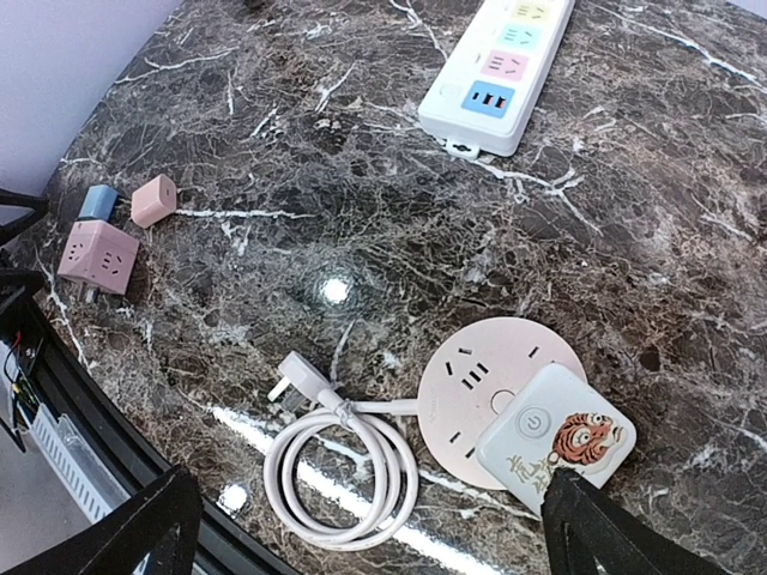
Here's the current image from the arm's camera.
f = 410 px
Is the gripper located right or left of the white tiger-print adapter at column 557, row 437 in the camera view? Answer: left
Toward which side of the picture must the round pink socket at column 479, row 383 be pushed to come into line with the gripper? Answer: left
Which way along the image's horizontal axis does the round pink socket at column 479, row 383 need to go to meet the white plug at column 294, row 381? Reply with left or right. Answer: left
